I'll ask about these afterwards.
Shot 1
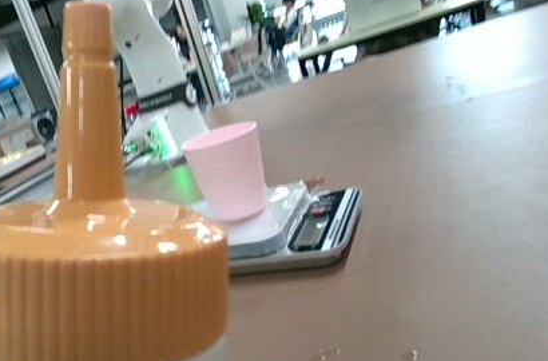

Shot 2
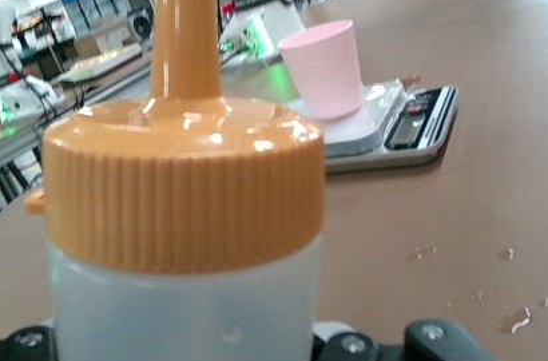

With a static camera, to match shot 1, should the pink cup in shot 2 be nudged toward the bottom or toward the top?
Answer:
Toward the bottom
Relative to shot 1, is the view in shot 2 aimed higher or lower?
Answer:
Lower
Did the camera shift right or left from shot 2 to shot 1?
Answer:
Right
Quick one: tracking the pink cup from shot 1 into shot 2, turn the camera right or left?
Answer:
Right
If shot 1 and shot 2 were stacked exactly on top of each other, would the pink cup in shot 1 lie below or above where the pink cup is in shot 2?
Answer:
Below
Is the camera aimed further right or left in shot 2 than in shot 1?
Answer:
Left
